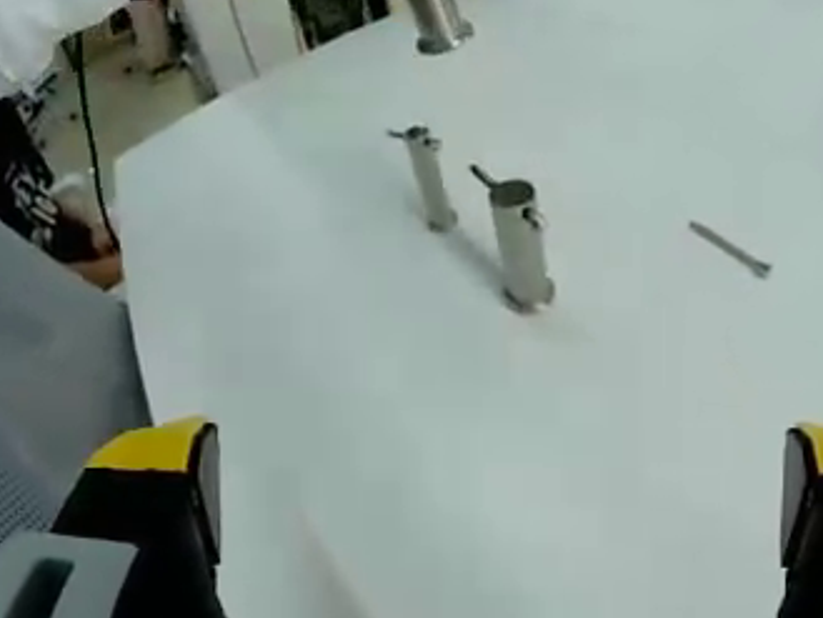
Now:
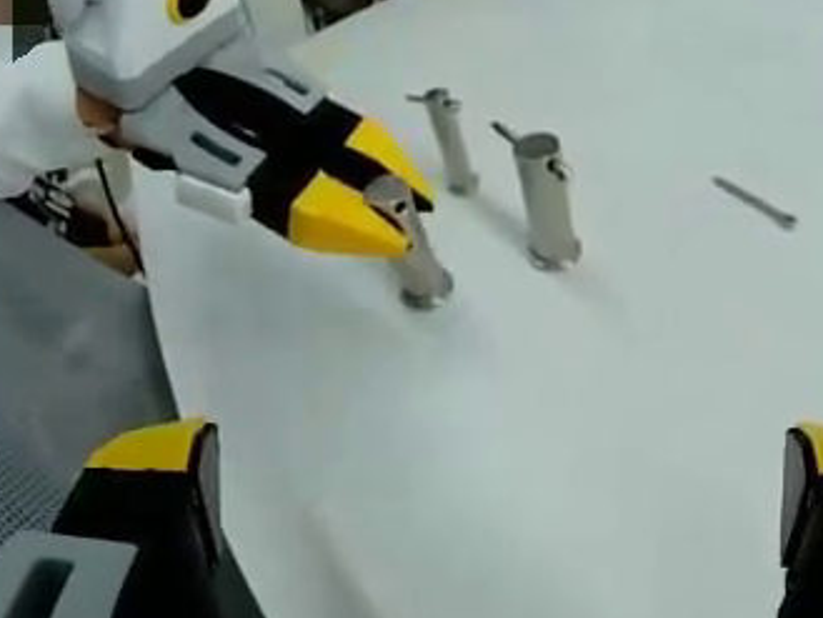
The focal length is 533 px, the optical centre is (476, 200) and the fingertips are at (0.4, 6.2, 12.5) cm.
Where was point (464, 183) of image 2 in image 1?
[441, 220]
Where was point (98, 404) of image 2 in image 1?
[78, 418]
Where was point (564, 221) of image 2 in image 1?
[537, 267]
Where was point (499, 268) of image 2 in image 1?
[473, 307]
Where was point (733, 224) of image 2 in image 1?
[709, 270]
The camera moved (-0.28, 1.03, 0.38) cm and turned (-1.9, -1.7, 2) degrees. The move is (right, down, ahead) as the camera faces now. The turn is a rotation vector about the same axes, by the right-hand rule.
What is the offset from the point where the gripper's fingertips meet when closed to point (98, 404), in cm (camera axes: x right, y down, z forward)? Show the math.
Same point in image 1: (78, 418)
Lens distortion: too large to triangulate
Depth ~ 21.0 cm
Right of the camera ~ -19.6 cm
Down from the camera ~ 10.6 cm
From the fingertips = (right, down, depth) - fingertips = (-19.6, 10.6, 21.0) - (0.4, 6.2, 12.5) = (-20.0, 4.4, 8.5) cm
Is that point where the fingertips would close? no
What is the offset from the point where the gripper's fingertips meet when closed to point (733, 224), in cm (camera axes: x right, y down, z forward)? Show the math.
Same point in image 1: (709, 270)
Lens distortion: too large to triangulate
Depth ~ 24.1 cm
Right of the camera ~ 12.6 cm
Down from the camera ~ 1.2 cm
From the fingertips = (right, down, depth) - fingertips = (12.6, 1.2, 24.1) - (0.4, 6.2, 12.5) = (12.2, -5.0, 11.6) cm
Is that point where the fingertips would close? no
